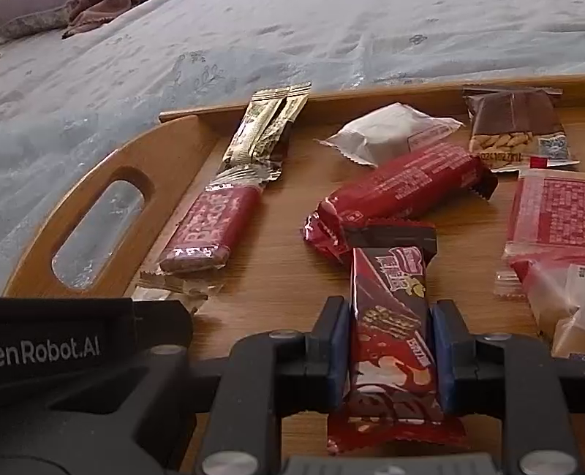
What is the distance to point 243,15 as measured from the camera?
26.27 inches

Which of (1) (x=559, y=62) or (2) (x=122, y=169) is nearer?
(2) (x=122, y=169)

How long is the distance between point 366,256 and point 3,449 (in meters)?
0.120

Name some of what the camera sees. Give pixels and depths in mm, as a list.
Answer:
- dark red bar (398,188): 213 mm
- red wafer bar (391,341): 132 mm

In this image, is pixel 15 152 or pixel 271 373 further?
pixel 15 152

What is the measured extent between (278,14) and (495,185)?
483 mm

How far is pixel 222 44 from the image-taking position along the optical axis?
0.552 meters

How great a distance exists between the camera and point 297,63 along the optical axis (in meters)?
0.407

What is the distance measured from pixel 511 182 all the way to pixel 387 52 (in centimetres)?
20.8

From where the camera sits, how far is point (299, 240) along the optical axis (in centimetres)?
23.0

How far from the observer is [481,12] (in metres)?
0.478

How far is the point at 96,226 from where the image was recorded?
257 mm

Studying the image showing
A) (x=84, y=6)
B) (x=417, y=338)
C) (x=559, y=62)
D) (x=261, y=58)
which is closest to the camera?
(x=417, y=338)

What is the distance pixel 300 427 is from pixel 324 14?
526mm

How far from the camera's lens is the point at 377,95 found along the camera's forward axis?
296mm

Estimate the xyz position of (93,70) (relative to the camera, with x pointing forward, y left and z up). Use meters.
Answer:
(0.604, 0.245, 0.190)

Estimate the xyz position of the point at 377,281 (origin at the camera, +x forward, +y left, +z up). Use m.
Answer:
(0.151, -0.023, -0.012)

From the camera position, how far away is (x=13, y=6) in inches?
41.31
